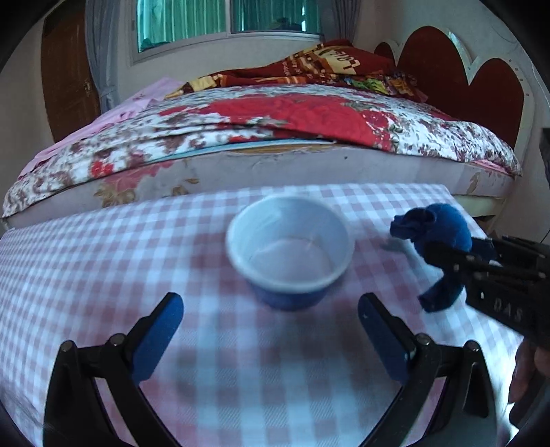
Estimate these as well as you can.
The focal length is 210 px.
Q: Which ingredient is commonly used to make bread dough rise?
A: Yeast
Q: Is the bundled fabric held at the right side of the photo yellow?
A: No, it is blue.
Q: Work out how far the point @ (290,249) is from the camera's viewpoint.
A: Approximately 18.8 cm
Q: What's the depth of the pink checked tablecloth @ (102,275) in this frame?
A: Approximately 16.9 cm
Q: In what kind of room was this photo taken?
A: The photo was taken in a bedroom.
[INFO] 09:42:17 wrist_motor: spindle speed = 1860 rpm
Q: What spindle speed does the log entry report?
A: The log entry reports a spindle speed of 1860 rpm.
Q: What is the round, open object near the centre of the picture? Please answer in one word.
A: Bowl
